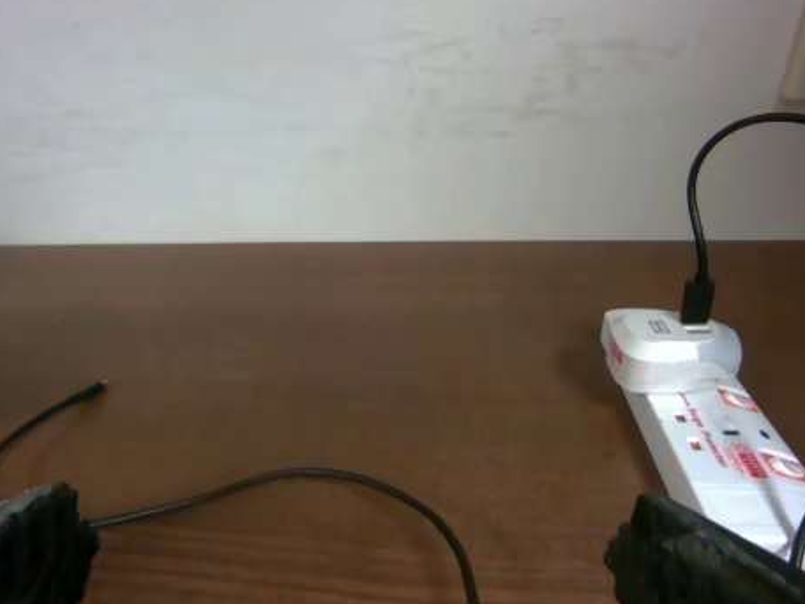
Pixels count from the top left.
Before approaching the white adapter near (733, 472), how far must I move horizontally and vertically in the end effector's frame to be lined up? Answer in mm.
Move the gripper 189mm right and 125mm down.

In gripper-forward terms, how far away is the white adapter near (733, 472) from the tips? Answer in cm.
Estimated 15.6cm.

